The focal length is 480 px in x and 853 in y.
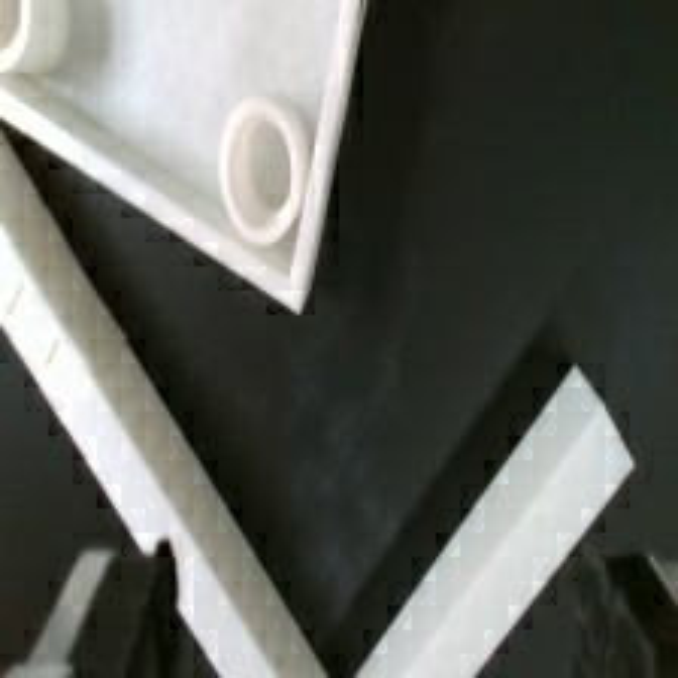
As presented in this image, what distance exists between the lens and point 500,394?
0.727 ft

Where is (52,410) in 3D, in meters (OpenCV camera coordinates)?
(-0.146, 0.022, 0.241)

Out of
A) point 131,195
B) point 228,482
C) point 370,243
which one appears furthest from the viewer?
point 228,482

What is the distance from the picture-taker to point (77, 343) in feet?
0.688

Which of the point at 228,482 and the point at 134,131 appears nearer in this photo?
the point at 134,131

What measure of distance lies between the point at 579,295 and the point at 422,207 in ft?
0.240

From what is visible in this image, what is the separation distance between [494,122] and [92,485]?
219 millimetres

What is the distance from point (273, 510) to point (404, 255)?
0.096m

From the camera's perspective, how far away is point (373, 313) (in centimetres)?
22.1

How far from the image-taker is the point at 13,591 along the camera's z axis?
0.258 metres

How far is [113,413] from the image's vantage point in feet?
0.689

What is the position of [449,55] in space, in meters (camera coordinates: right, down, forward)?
(0.045, -0.066, 0.203)

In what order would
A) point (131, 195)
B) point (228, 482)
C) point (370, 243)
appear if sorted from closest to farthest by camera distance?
1. point (131, 195)
2. point (370, 243)
3. point (228, 482)

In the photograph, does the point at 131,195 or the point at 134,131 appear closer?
the point at 131,195

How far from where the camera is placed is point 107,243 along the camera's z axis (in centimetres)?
22.6

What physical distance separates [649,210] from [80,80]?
252 mm

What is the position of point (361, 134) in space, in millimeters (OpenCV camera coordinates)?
(8, -49, 210)

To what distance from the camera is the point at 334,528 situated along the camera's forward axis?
0.778ft

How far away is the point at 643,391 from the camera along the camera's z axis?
0.216 m

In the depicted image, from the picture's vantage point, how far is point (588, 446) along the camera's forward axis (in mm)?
189

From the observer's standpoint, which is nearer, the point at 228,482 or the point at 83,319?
the point at 83,319

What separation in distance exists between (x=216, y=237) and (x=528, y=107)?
5.27 inches

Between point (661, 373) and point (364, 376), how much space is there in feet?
0.436
